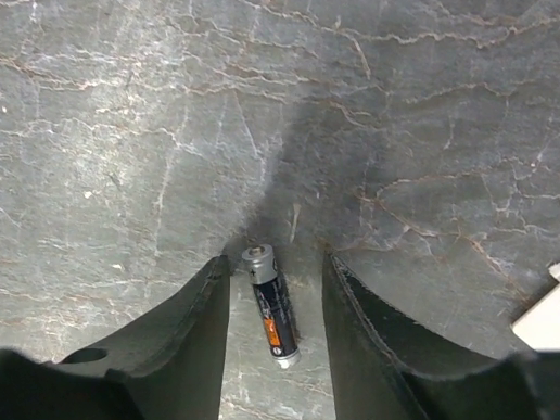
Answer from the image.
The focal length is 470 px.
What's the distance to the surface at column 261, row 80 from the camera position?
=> 5.2 in
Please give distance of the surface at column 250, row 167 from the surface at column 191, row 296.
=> 1.9 in
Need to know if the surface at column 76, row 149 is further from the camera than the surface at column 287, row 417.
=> no
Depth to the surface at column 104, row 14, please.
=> 5.0 in
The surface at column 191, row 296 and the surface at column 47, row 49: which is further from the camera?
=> the surface at column 47, row 49
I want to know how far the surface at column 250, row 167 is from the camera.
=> 5.6 in
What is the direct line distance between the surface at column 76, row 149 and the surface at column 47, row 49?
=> 1.1 in
